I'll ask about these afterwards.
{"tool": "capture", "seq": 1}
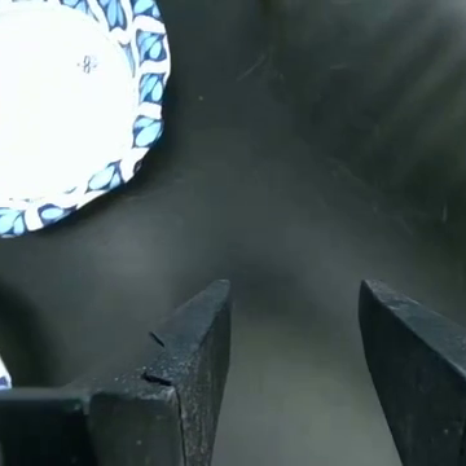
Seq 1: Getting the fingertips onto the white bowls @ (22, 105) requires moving 17.2 centimetres to the left, 3.6 centimetres up and 19.1 centimetres forward.
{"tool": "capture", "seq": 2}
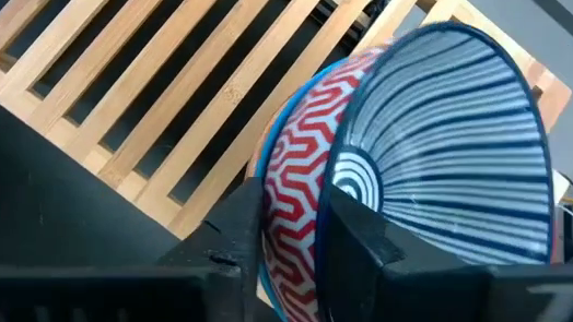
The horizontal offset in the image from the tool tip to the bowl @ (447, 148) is 6.8 centimetres to the right.
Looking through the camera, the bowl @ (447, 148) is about 14.8 centimetres away.
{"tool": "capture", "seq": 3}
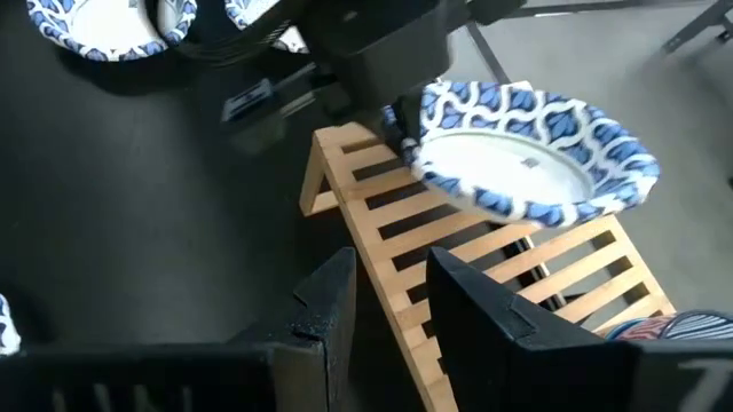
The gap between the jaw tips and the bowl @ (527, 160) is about 25.0 centimetres.
